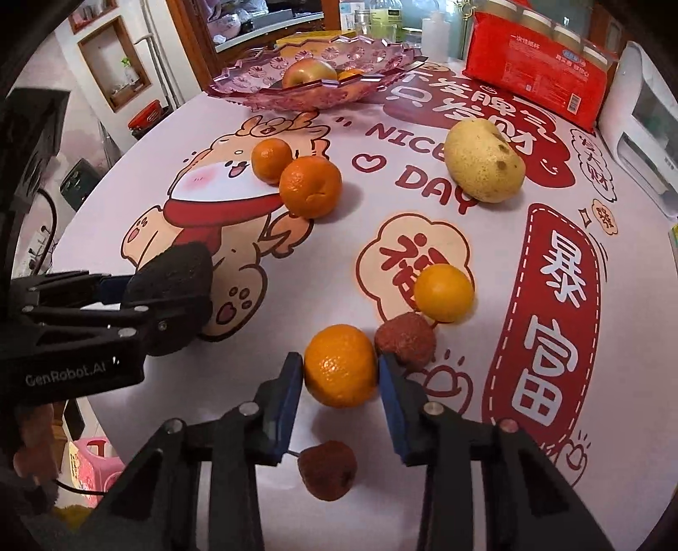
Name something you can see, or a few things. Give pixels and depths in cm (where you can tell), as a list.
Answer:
- red package [538, 64]
- tangerine [340, 365]: 10.8 cm
- white appliance [648, 127]

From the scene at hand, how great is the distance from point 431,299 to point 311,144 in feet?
0.647

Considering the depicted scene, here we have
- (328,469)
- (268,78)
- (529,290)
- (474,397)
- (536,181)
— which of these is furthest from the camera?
(268,78)

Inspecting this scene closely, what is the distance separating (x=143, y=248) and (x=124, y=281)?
100mm

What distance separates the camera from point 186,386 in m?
0.146

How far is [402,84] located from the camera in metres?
0.291

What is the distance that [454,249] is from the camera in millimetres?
168

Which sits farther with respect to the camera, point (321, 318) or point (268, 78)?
point (268, 78)

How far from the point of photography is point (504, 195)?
6.05 inches

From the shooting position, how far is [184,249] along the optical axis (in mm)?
144

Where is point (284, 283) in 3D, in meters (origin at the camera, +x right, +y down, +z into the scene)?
(-0.037, -0.005, 0.169)

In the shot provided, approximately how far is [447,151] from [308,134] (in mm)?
149

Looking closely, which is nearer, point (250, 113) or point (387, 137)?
point (387, 137)

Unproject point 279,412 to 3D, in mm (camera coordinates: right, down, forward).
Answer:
(-20, 39, 77)

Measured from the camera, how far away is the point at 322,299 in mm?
162

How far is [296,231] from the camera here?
18.6 centimetres

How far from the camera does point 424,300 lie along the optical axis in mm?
136

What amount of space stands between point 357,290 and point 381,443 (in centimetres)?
9.4
